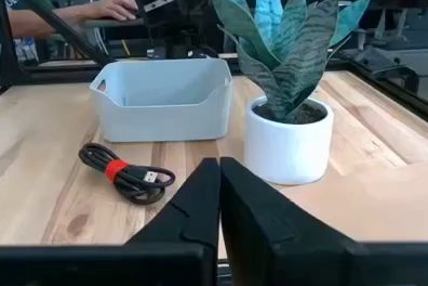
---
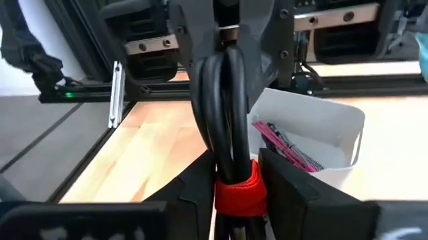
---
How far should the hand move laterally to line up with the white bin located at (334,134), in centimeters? About 17.1 cm to the right, I think.
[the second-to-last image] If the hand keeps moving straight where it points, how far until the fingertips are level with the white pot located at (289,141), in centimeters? 23.9 cm.
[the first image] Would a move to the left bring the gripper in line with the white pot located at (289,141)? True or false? false
